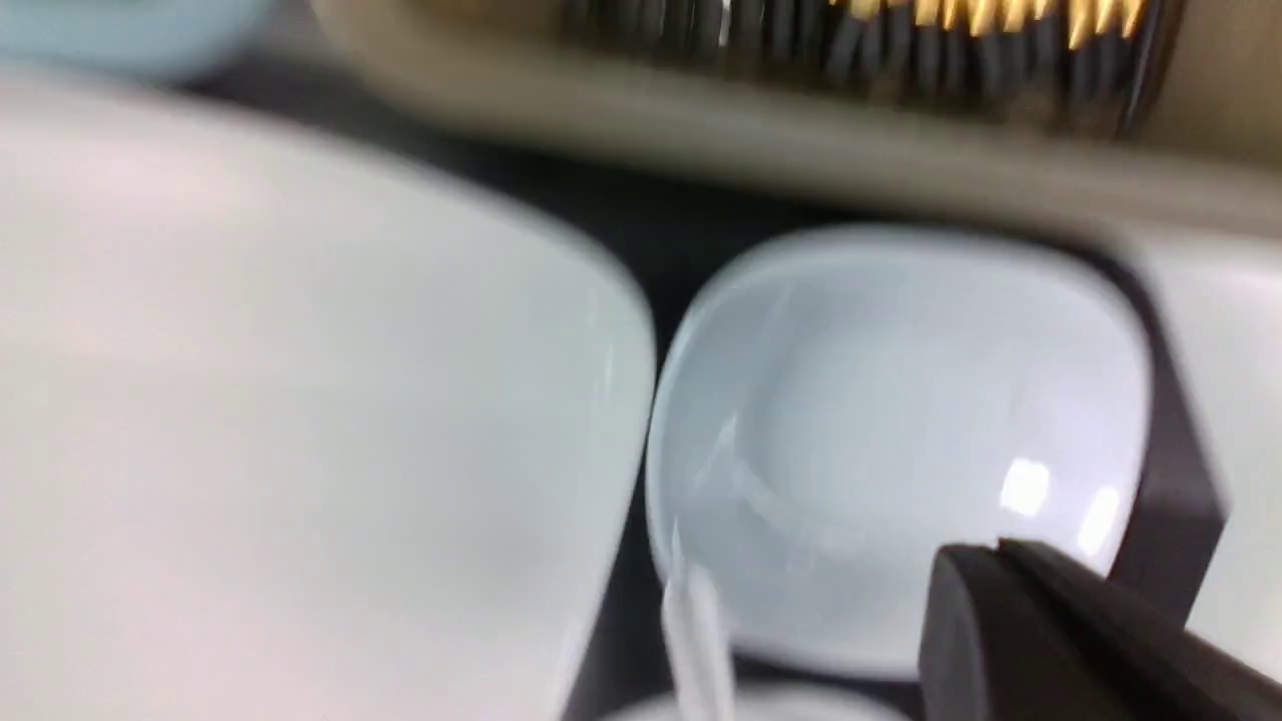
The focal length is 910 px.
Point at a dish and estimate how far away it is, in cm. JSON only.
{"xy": [914, 362], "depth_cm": 25.3}
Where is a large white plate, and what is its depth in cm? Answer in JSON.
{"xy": [327, 353], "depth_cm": 24.9}
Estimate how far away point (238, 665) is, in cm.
27.1
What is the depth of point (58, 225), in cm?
24.0
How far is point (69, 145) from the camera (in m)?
0.24
